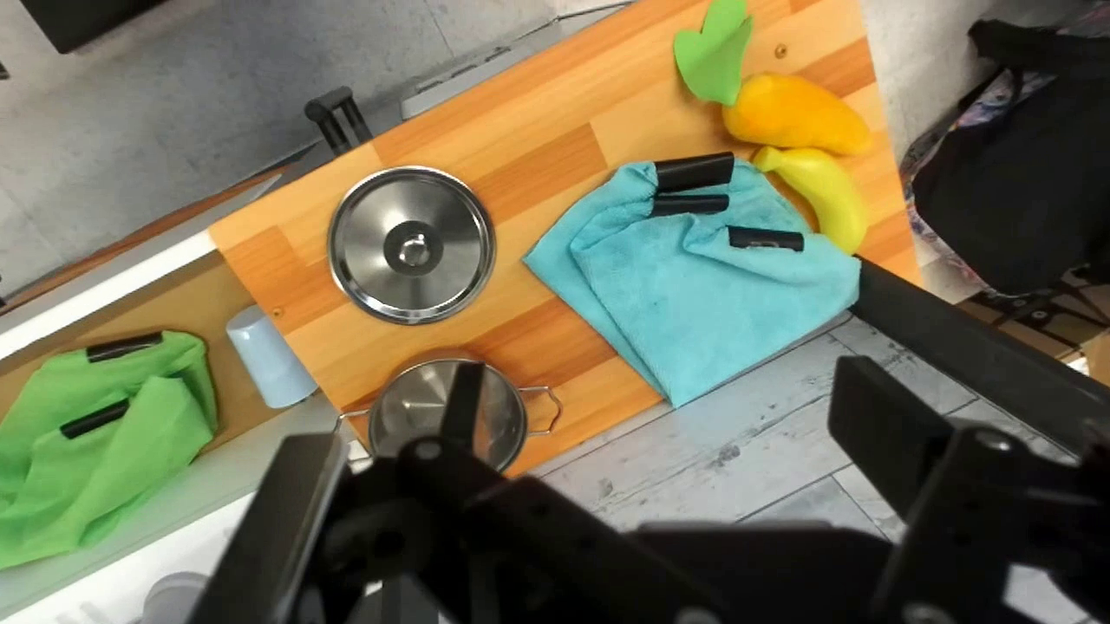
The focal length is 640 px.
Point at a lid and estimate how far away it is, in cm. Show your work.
Position in the image: (410, 235)
Edge pixels: (328, 245), (493, 245)
Size in the image = 493 - 328 = 165 px
Actual size ≈ 9.8 cm
Distance = focal length × actual size / size in the image = 640 × 9.8 / 165 = 38.0 cm
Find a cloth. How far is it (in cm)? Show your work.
Position in the image: (695, 304)
Edge pixels: (607, 182), (781, 347)
Size in the image = √((781 - 607)² + (347 - 182)²) = 240 px
Actual size ≈ 15.3 cm
Distance = focal length × actual size / size in the image = 640 × 15.3 / 240 = 40.8 cm
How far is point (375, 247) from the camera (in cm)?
38.1
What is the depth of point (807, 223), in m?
0.392
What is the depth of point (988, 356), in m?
0.311
